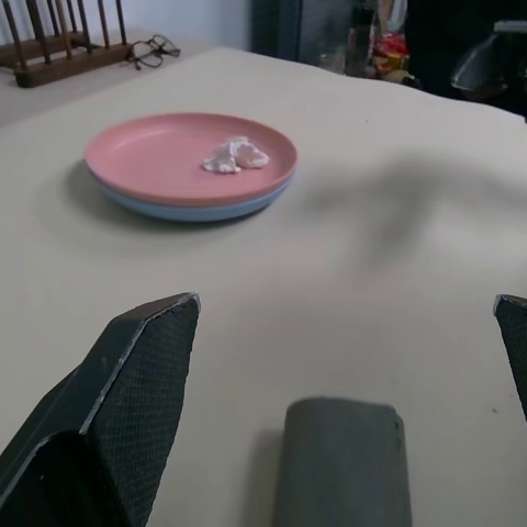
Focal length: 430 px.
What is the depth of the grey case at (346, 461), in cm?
19.1
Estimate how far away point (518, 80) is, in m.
0.33
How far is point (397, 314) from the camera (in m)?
0.30
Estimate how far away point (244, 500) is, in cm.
19.4
